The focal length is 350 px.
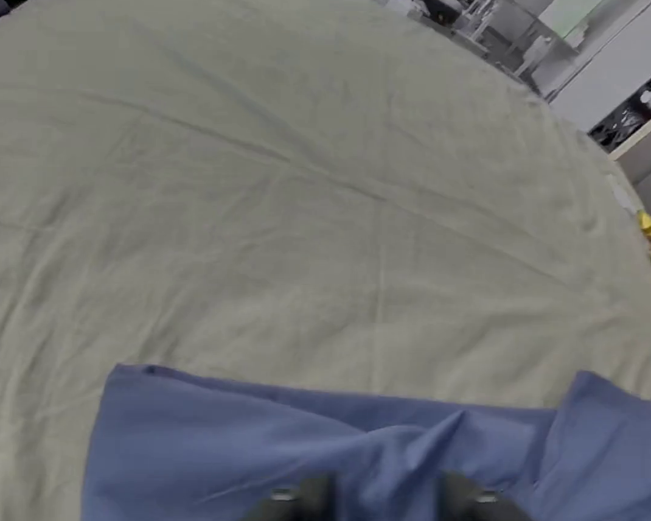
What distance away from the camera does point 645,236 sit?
61.0 cm

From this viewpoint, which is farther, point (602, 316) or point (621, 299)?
point (621, 299)

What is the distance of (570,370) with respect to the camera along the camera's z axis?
25.6cm

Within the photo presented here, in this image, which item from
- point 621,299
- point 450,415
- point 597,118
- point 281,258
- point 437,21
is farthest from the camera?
point 437,21

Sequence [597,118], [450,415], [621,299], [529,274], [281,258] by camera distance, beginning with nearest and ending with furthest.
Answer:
[450,415] → [281,258] → [529,274] → [621,299] → [597,118]

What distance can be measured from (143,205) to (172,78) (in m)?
0.162

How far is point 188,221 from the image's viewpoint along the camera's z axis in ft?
0.684

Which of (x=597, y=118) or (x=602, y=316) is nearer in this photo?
(x=602, y=316)

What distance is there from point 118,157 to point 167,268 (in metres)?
0.102

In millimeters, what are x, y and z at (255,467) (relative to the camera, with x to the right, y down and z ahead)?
(-33, 87, 130)

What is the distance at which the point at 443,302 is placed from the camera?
0.795ft

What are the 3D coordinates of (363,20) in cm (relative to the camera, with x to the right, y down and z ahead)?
(5.0, -46.4, 57.3)

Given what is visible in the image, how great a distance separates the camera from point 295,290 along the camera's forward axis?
0.679 feet

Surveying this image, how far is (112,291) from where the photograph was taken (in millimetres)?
169

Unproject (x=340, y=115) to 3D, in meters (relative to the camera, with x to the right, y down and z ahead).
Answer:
(0.010, -0.145, 0.332)

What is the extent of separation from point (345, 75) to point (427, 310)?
31.0 centimetres

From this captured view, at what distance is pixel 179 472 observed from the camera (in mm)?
122

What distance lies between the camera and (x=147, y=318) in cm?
16.8

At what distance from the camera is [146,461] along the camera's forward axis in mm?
120

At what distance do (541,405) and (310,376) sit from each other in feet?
0.627

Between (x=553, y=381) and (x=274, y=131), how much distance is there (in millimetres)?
321

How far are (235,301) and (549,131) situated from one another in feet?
2.542

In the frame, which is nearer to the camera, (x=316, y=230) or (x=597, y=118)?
(x=316, y=230)
